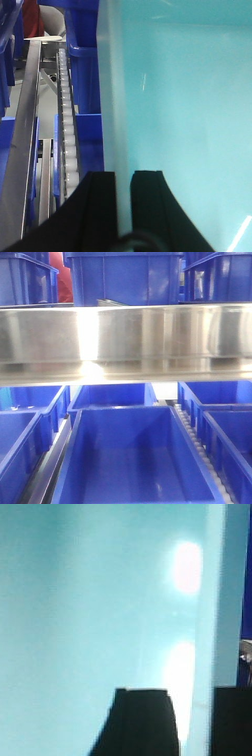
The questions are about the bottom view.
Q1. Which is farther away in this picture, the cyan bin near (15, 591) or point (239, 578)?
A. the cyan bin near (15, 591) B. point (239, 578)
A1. A

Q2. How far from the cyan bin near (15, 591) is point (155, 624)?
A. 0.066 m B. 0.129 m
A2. A

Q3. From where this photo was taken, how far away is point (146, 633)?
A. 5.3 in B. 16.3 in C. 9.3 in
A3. C

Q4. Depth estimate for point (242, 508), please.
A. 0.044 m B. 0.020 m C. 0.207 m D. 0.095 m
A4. C

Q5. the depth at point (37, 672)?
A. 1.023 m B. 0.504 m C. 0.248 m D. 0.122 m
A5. C

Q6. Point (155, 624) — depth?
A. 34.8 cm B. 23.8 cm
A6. B

